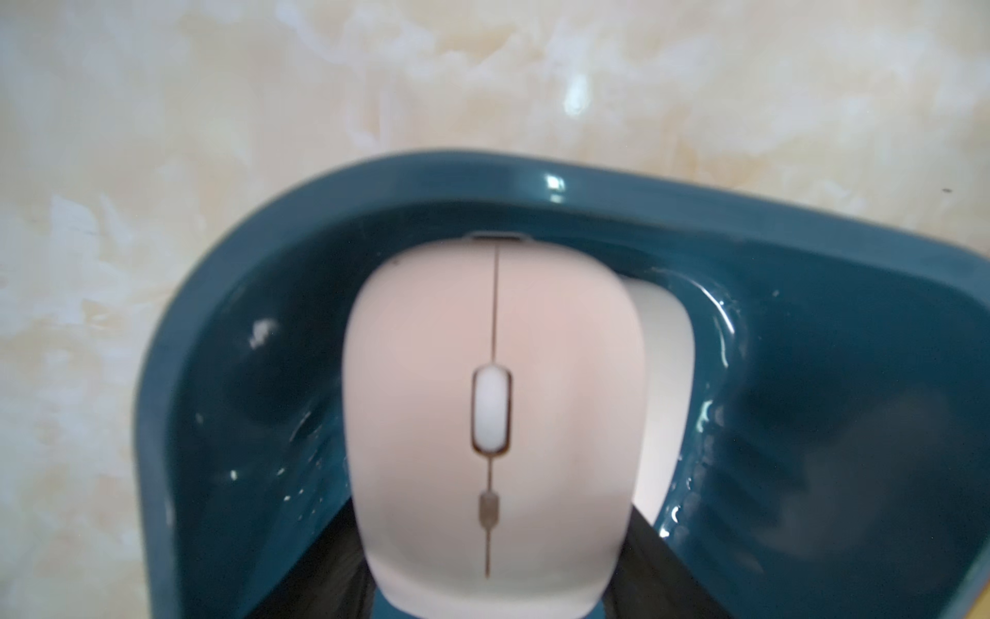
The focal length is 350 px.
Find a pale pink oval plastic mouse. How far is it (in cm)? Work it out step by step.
Pixel: (493, 517)
Endpoints: (345, 429), (643, 429)
Apparent size = 643 − 345 = 298 px
Physical size ≈ 5.3 cm
Depth = focal length × physical size ÷ apparent size = 350 × 5.3 ÷ 298 = 6.2 cm
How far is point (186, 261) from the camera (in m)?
0.11
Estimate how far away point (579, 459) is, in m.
0.06
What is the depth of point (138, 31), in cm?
9.2
